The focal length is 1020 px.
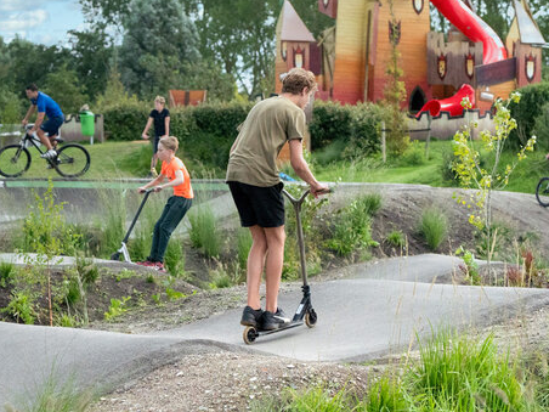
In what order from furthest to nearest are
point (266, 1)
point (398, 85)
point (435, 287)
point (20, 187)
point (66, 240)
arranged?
point (266, 1) → point (398, 85) → point (20, 187) → point (66, 240) → point (435, 287)

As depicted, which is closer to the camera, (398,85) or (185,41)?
(398,85)

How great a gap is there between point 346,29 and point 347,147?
22.9 ft

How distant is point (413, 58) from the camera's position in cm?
3255

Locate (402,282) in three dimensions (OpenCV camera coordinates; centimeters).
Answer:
(111, 66, 886)

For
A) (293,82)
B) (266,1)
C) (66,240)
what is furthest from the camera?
(266,1)

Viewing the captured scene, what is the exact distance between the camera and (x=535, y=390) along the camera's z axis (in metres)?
5.58

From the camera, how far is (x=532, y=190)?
20785mm

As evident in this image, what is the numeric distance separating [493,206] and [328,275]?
4.46m

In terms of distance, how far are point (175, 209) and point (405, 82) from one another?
73.2ft

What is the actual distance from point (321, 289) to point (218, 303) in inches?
38.5

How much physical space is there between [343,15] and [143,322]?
23.5 meters

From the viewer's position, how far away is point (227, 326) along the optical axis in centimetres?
866

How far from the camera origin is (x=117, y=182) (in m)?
14.1

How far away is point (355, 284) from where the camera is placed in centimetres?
945

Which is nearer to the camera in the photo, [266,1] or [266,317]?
[266,317]

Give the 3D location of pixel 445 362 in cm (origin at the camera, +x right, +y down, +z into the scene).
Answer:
(92, 84, 552)

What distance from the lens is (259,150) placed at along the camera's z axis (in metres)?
7.02

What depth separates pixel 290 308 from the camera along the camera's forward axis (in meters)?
9.08

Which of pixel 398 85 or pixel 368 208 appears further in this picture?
pixel 398 85

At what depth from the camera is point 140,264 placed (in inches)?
442

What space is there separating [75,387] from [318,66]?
27.6 metres

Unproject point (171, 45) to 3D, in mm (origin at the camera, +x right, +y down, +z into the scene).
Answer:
(-5571, -8712, 55398)
